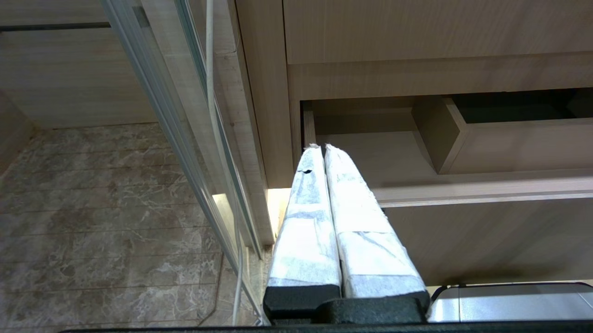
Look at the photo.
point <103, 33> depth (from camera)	841 mm
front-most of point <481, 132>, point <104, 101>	Point <481, 132>
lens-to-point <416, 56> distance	443 mm
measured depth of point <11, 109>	983 mm
